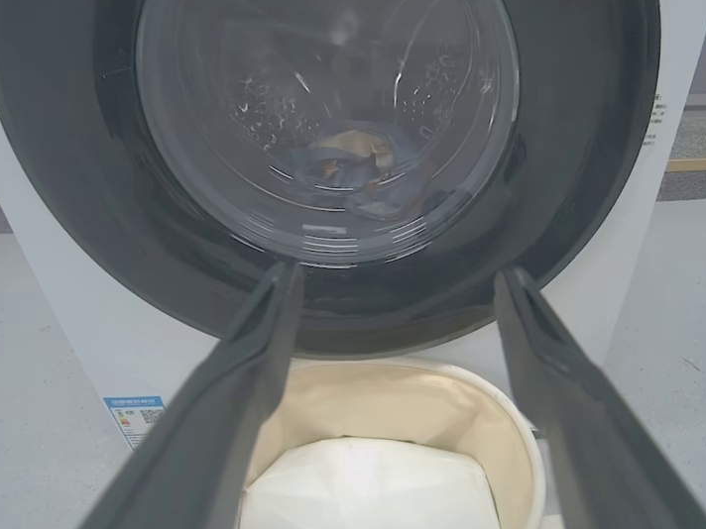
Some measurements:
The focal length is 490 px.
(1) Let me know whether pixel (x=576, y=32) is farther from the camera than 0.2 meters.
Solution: yes
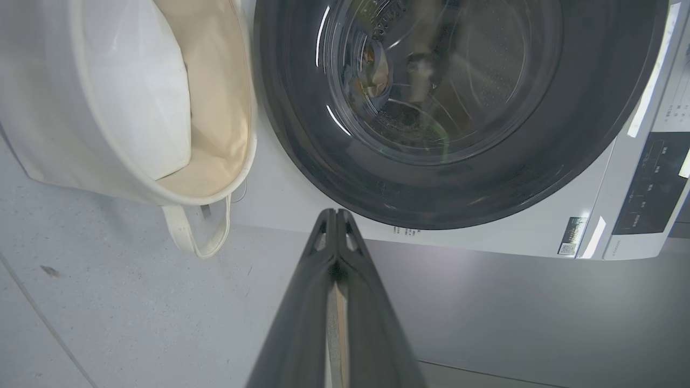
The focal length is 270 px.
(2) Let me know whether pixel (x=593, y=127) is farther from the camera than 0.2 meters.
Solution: yes
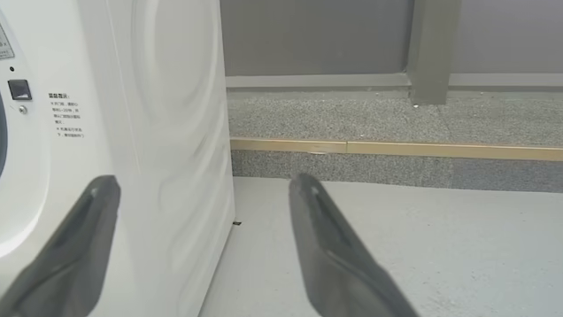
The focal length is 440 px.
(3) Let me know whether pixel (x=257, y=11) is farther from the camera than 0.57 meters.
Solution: yes
